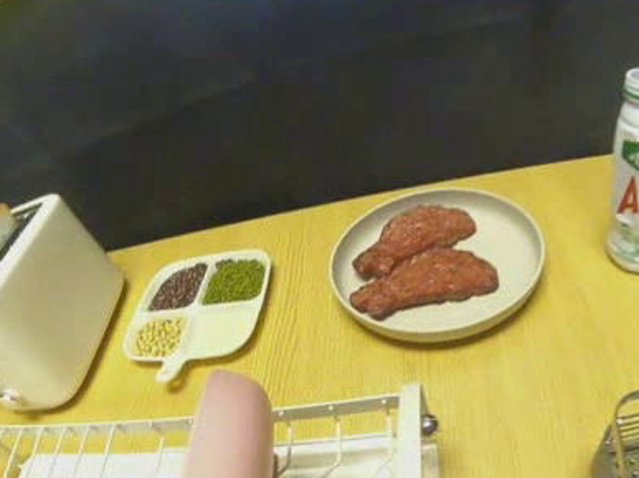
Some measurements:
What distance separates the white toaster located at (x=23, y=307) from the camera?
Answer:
18.4 inches
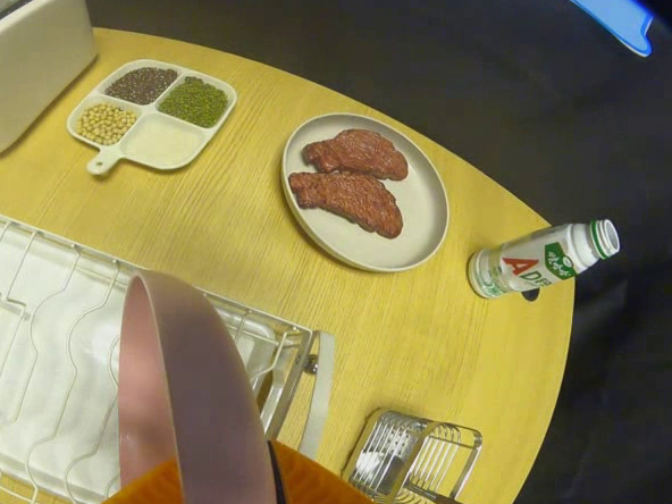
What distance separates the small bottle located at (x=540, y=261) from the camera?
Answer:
13.8 inches
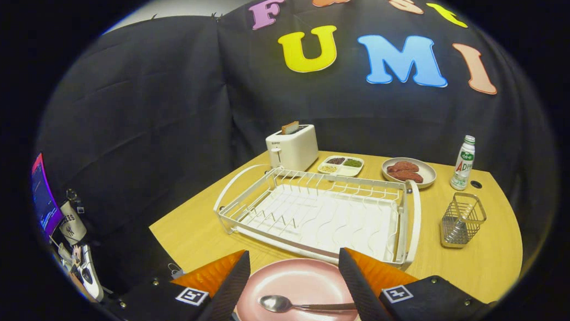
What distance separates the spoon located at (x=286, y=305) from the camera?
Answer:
7.0 inches
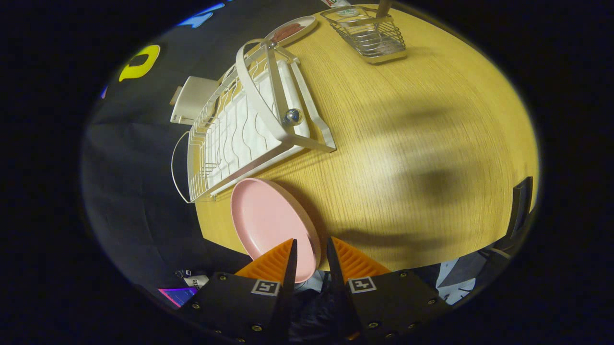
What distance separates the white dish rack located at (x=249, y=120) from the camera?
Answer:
11.3 inches
